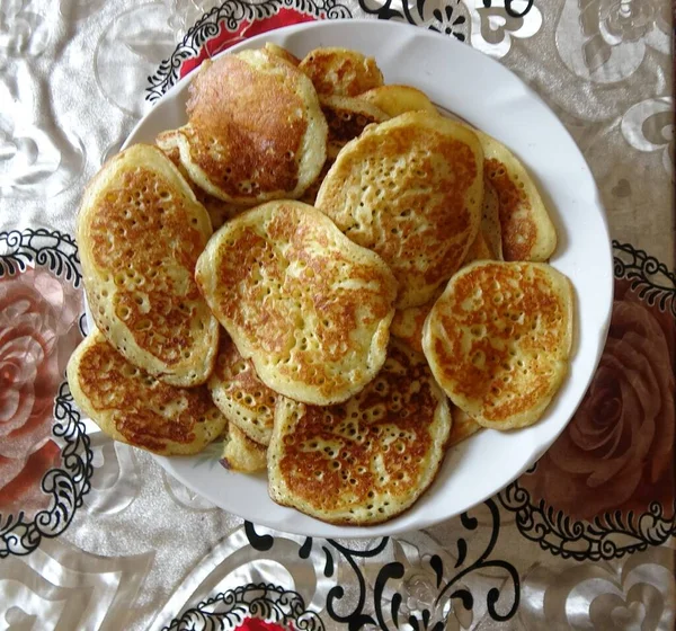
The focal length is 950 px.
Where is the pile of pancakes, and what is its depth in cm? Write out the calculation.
Position in the image: (318, 284)
Endpoints: (78, 240), (571, 328)
Apparent size = sqrt((571 - 78)^2 + (328 - 240)^2) = 501 px
Physical size ≈ 23.5 cm
Depth = focal length * physical size / apparent size = 950 * 23.5 / 501 = 44.6 cm
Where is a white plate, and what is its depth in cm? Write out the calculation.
Position in the image: (576, 259)
Endpoints: (409, 530), (472, 52)
Apparent size = sqrt((472 - 409)^2 + (530 - 52)^2) = 482 px
Physical size ≈ 23.1 cm
Depth = focal length * physical size / apparent size = 950 * 23.1 / 482 = 45.5 cm
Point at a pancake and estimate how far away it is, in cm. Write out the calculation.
Position in the image: (147, 266)
Endpoints: (124, 151), (174, 383)
Apparent size = sqrt((174 - 124)^2 + (383 - 151)^2) = 237 px
Physical size ≈ 11.1 cm
Depth = focal length * physical size / apparent size = 950 * 11.1 / 237 = 44.5 cm
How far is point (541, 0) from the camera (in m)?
0.523
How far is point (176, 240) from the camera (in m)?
0.444
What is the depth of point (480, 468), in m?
0.453
